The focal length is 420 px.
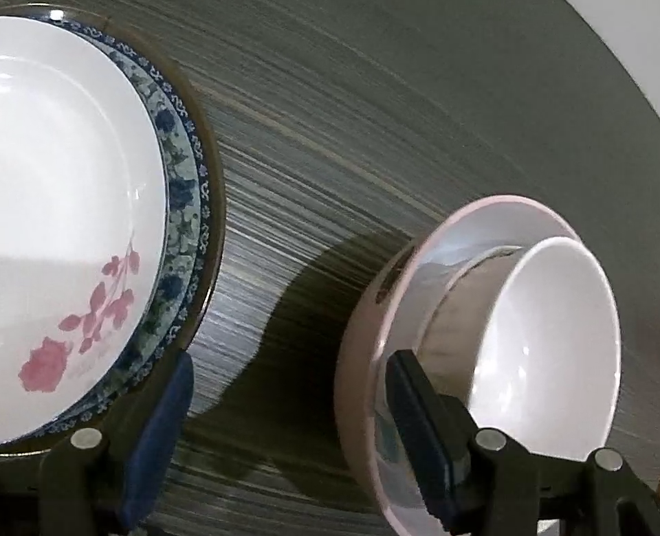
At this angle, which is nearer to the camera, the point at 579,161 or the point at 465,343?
the point at 465,343

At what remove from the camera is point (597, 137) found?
34.6 cm

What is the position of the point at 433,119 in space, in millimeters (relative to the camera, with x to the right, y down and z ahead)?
(65, -91, 245)

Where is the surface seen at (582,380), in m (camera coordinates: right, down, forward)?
(0.123, 0.055, 0.174)

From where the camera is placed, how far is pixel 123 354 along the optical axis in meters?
0.126

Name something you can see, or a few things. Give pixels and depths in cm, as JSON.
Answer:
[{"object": "blue-patterned plate", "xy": [185, 181], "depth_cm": 15.8}, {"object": "white bowl", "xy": [550, 346], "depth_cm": 18.2}, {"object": "pink bowl", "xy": [364, 374], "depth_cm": 12.8}]

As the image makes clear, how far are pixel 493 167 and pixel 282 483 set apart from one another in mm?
229

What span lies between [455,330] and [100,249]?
0.421 feet

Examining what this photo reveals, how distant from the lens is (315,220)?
20.2 centimetres

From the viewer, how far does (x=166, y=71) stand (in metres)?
0.153

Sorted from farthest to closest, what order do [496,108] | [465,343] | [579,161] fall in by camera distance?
[579,161] > [496,108] > [465,343]

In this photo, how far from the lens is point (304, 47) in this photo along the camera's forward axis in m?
0.212

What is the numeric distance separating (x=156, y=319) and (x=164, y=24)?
0.149 meters

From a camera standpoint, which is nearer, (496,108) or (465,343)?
(465,343)

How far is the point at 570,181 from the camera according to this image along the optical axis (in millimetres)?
307

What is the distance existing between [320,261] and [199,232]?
0.210ft

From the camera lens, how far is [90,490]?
60 millimetres

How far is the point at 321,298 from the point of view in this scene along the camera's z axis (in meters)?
0.199
